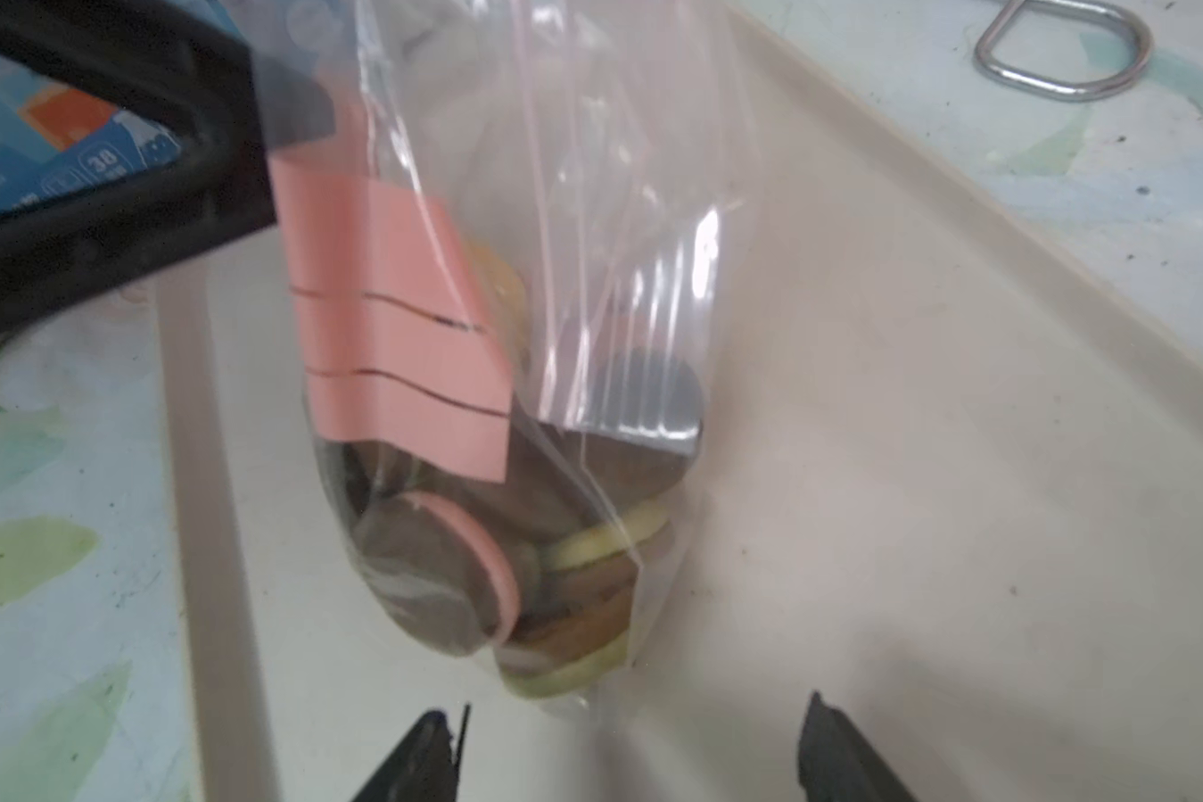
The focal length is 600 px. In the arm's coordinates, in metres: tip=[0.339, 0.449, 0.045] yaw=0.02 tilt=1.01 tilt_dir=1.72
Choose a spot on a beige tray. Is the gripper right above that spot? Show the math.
Beige tray: pixel (1160, 655)
Going straight down, the gripper lands at: (664, 743)
Offset right in the image ≈ 0.094 m
Offset up in the image ≈ 0.013 m
Image right, in the arm's axes = (cos(yaw), sin(yaw)) = (cos(0.02), sin(0.02)) = (1.000, 0.020)
Image up, in the arm's axes = (-sin(yaw), cos(yaw)) = (-0.020, 1.000)
Move = offset right * image right + offset up * image up = 0.094 * (1.000, 0.020) + 0.013 * (-0.020, 1.000) = (0.094, 0.015) m
New position = tip + move = (0.339, 0.449) + (0.094, 0.015) = (0.433, 0.464) m
Distance to move = sqrt(0.094^2 + 0.015^2) = 0.095 m
Lined up (within 0.02 m)? 0.095 >= 0.02, so no
